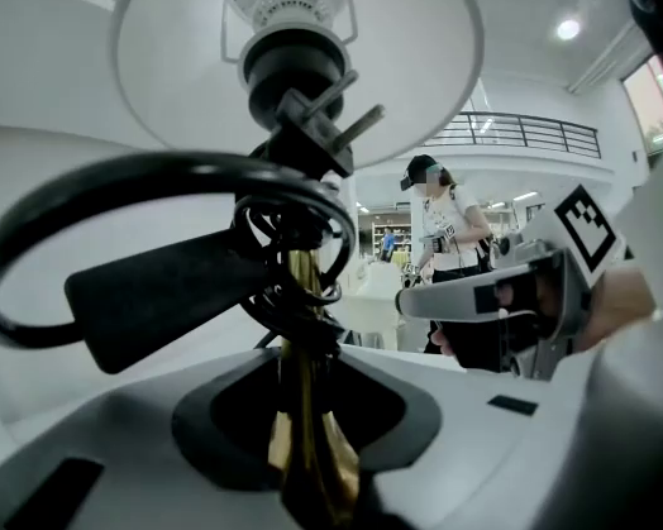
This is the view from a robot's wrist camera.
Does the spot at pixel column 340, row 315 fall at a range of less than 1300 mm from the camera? Yes.
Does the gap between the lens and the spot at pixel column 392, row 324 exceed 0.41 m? Yes.
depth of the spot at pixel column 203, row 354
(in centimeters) 30.6 cm.
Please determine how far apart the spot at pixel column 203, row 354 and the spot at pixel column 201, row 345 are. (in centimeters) 1.8 cm.
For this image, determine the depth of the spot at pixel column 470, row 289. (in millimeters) 125 mm.
